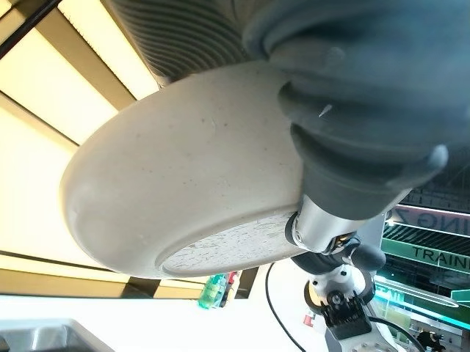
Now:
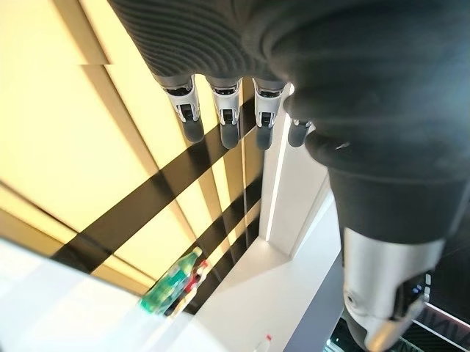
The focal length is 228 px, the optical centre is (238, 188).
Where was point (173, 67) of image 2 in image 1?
on the gripper
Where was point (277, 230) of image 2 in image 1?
hidden
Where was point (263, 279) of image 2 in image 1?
hidden
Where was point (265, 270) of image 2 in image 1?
hidden
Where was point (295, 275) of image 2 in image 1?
hidden
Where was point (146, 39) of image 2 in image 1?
on the gripper
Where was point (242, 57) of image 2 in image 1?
on the gripper
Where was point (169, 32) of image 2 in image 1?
on the gripper
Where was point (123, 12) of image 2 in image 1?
on the gripper
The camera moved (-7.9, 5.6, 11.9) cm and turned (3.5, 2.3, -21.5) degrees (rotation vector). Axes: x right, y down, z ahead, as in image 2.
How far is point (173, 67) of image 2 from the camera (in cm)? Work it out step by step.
Same point in image 1: it moves with the camera, so can't triangulate
Estimated depth ≈ 7.9 cm
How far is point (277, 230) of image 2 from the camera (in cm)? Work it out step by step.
Same point in image 1: hidden, so can't triangulate
Estimated depth ≈ 136.7 cm
